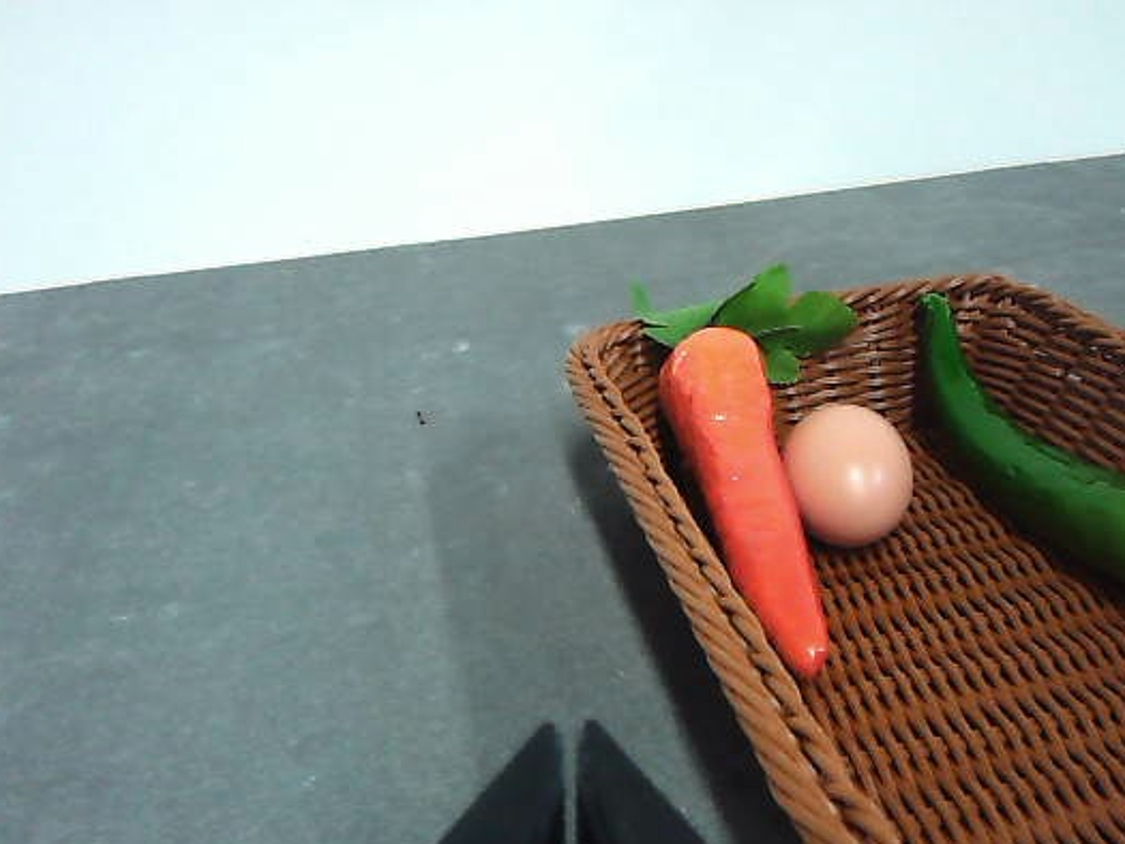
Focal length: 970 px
<question>Sweeping sideways from the photo's centre, which direction gets you to the edge without ever passing the basket at pixel (x=1006, y=770), right or left?</question>
<answer>Left</answer>
<question>With col = int(2 * x / width), which index would the basket at pixel (x=1006, y=770) get, column 1 or column 0?</question>
<answer>Column 1</answer>
<question>Suppose a fan blew on the egg at pixel (x=847, y=461) from the side that faces the centre of the picture. Which way would it get pushed, left or right?</question>
<answer>Right</answer>
<question>Would tapping the egg at pixel (x=847, y=461) from the left move it closer to the middle of the image?</question>
<answer>No</answer>
